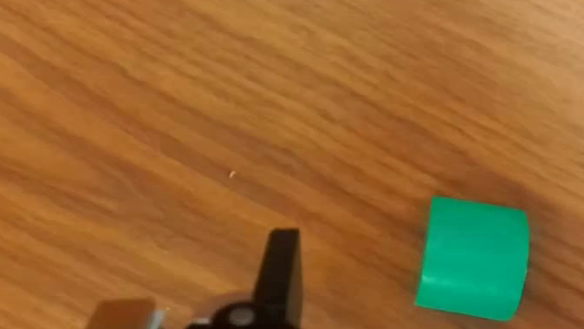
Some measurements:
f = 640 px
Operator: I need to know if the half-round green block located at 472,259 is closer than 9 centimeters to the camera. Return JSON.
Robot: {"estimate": false}
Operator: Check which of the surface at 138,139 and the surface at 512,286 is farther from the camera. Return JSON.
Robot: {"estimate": "surface at 138,139"}
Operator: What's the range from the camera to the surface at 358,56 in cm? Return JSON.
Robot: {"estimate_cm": 20}
